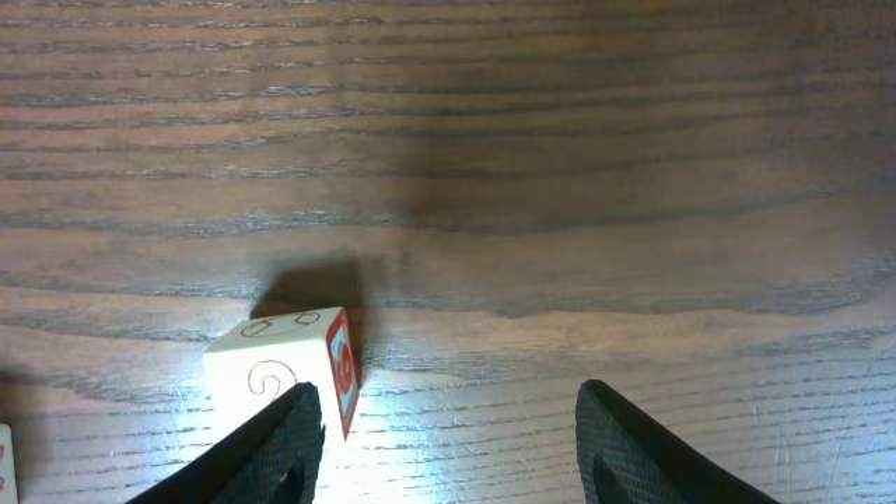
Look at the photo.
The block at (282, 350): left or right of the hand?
To grasp the block at (282, 350), the jaws have to slide left.
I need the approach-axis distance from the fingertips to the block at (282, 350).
The along-axis distance from the fingertips to the block at (282, 350) works out to 0.8 inches.
